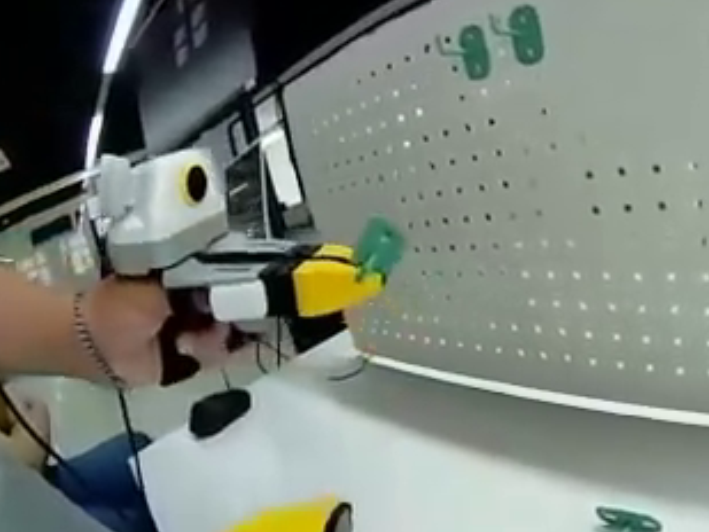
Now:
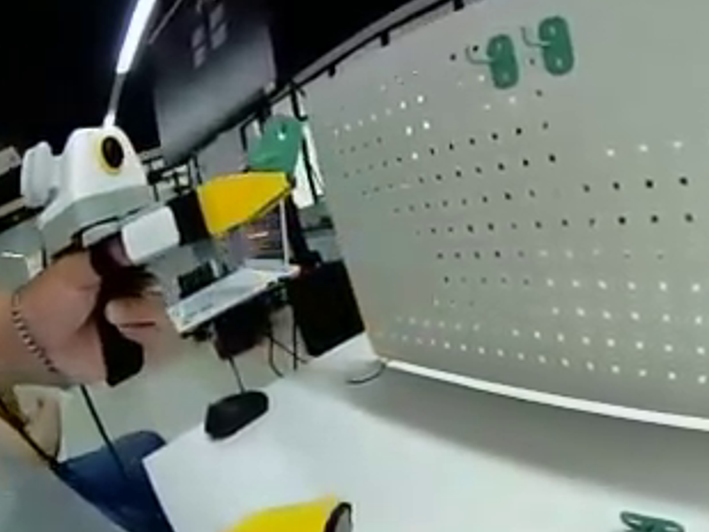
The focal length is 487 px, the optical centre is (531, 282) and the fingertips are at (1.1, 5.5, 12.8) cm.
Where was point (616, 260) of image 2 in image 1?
[591, 250]
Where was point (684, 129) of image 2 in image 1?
[659, 116]
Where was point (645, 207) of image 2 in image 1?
[620, 196]
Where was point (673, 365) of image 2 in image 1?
[651, 357]
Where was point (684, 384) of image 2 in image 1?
[663, 375]
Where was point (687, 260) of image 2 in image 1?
[663, 249]
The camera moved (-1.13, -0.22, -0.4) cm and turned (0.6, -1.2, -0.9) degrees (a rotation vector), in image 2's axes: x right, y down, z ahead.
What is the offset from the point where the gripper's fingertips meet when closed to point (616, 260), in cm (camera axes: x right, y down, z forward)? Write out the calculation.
Match in image 1: (591, 250)
Lens distortion: small
Corrected for the turn = (591, 250) rotated by (-0.6, 1.2, 0.9) degrees = (602, 256)
Shift in x = 602 - 616 = -14 px
Pixels from centre = 602 - 531 = 71 px
Depth = (focal length * move right - pixels from centre * move ahead) / shift = (487 * (-1.13) - 71 * (-0.4)) / (-14) = (-550.31 - (-28.4)) / (-14) = -521.91 / (-14) = 37.3 cm
Right of the camera = (x - centre x) * depth / focal length = (616 - 531) * 37.3 / 487 = 6.5 cm
Down from the camera = (y - centre y) * depth / focal length = (260 - 282) * 37.3 / 487 = -1.7 cm
From the fingertips = (right, down, depth) - fingertips = (6.5, -1.7, 37.3) - (1.1, 5.5, 12.8) = (5.4, -7.2, 24.5) cm
If I closed now, would that point be between the fingertips? no
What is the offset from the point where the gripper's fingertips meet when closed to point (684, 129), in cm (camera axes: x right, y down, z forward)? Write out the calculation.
Match in image 1: (659, 116)
Lens distortion: too large to triangulate
Estimated depth ≈ 29.9 cm
Right of the camera ≈ 10.1 cm
Down from the camera ≈ -10.1 cm
From the fingertips = (right, down, depth) - fingertips = (10.1, -10.1, 29.9) - (1.1, 5.5, 12.8) = (9.0, -15.6, 17.1) cm
If I closed now, would that point be between the fingertips? no
